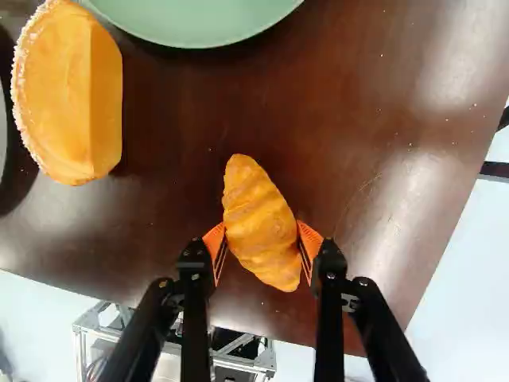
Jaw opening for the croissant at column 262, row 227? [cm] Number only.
6.1
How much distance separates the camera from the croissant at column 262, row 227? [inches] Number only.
6.1
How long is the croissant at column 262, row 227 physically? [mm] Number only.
116
